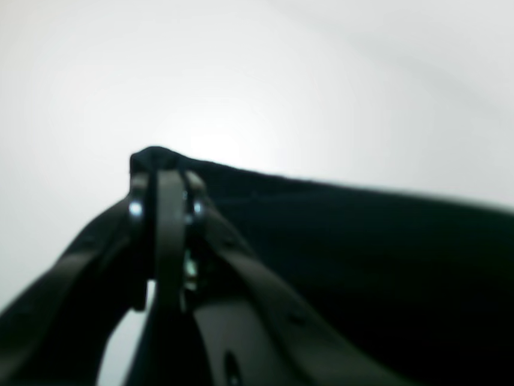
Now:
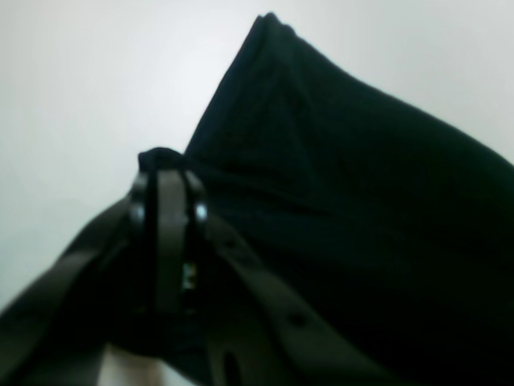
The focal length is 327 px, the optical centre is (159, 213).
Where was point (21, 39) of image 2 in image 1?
[9, 293]
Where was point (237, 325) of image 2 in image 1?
on the gripper
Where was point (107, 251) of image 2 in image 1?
on the gripper
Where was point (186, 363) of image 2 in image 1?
out of view
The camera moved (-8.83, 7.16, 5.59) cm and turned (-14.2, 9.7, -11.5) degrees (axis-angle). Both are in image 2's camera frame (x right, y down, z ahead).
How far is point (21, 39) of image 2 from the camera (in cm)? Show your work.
Match in image 1: (9, 293)
Lens distortion: small
Corrected for the turn = (9, 293) rotated by (14.2, -9.7, 11.5) degrees = (-67, 175)
Parallax in y = 175 - 39 = 136 px
Pixels from centre = 175 - 213 = -38 px
Depth = (focal length * move down - pixels from centre * move ahead) / parallax = (327 * 7.16 - (-38) * 5.59) / 136 = (2341.32 - (-212.42)) / 136 = 2553.74 / 136 = 18.8 cm
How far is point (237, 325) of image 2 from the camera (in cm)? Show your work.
Match in image 1: it moves with the camera, so can't triangulate
Depth ~ 7.9 cm
